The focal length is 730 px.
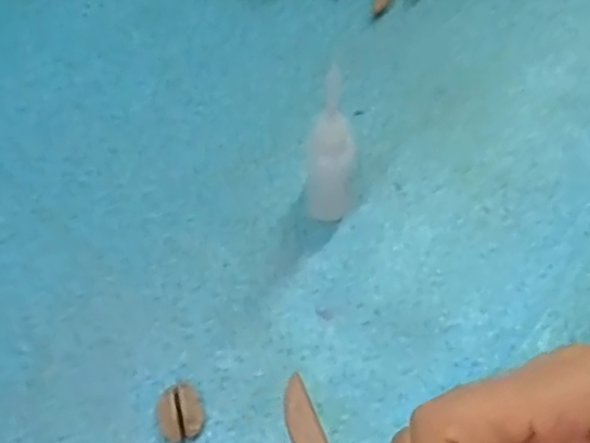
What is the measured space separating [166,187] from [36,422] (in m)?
0.128

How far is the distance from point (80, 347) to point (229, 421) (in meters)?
0.078

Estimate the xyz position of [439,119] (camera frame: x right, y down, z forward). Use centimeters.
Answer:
(7.9, -5.5, 39.8)

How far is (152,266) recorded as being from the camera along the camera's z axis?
1.182 ft

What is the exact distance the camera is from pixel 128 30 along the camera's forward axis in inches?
16.88

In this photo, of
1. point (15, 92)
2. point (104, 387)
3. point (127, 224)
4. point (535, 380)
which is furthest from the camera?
point (15, 92)

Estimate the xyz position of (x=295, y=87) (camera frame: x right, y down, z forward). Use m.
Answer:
(0.000, -0.074, 0.408)

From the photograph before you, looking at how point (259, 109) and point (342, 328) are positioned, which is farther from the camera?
point (259, 109)

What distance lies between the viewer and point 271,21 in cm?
43.1

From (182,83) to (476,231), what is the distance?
18.0 centimetres

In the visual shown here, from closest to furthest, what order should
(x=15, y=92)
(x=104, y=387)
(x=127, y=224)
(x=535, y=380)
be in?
(x=535, y=380)
(x=104, y=387)
(x=127, y=224)
(x=15, y=92)

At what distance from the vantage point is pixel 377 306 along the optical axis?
0.349 metres

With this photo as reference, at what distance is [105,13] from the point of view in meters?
0.434

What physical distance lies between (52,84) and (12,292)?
123 millimetres

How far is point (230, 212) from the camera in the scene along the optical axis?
373 millimetres

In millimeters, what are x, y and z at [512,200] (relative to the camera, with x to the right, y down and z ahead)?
(111, -11, 374)

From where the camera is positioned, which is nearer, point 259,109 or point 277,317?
point 277,317

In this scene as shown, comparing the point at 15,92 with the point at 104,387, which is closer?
the point at 104,387

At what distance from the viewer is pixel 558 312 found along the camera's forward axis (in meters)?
0.347

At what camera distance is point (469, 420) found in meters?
0.176

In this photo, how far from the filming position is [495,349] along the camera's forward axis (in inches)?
13.38

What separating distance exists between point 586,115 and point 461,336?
0.485 feet
